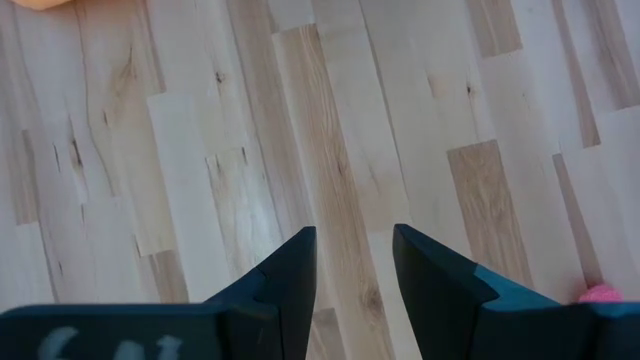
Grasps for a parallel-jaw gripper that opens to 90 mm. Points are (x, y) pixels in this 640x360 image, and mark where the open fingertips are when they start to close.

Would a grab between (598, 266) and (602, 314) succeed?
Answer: Yes

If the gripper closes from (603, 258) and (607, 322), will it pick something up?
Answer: Yes

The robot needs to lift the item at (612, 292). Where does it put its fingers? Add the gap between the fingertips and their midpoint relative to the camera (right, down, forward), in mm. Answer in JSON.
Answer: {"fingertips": [[598, 273], [601, 307]], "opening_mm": 29, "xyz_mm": [241, 93, 278]}

